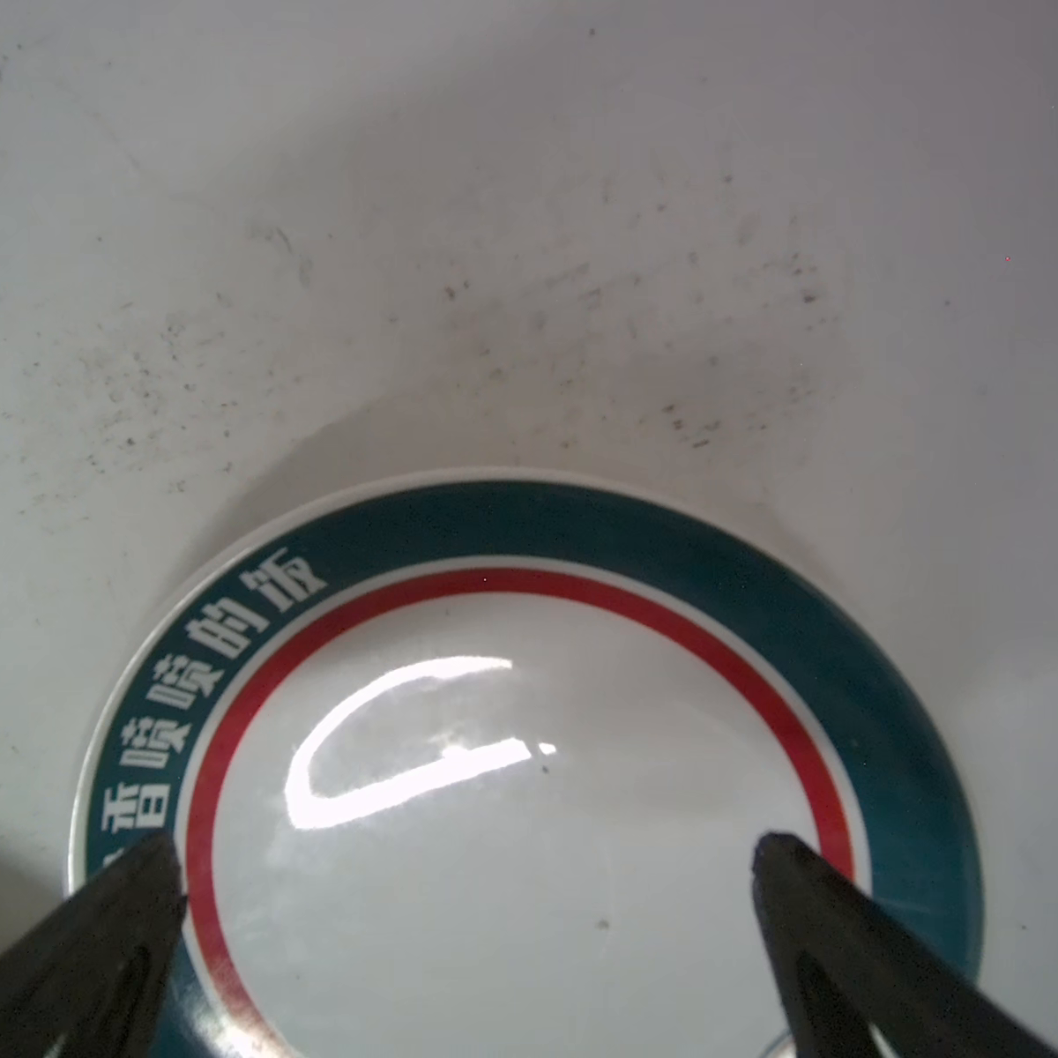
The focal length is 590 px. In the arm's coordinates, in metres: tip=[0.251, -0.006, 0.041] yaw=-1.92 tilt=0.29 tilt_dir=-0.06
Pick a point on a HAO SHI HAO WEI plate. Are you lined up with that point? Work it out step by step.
HAO SHI HAO WEI plate: at (471, 725)
Going straight down, the gripper lands at: (473, 736)
Gap right in the image ≈ -0.001 m
Gap up in the image ≈ 0.003 m
Image right, in the arm's axes = (cos(yaw), sin(yaw)) = (cos(-1.92), sin(-1.92)) = (-0.342, -0.940)
Image up, in the arm's axes = (-sin(yaw), cos(yaw)) = (0.940, -0.342)
Move = gap right × image right + gap up × image up = -0.001 × (-0.342, -0.940) + 0.003 × (0.940, -0.342) = (0.003, 0.000) m
New position = tip + move = (0.251, -0.006) + (0.003, 0.000) = (0.254, -0.006) m
Length of the move = √(0.003² + 0.000²) = 0.003 m
Lined up (within 0.02 m)? 0.003 < 0.02, so yes
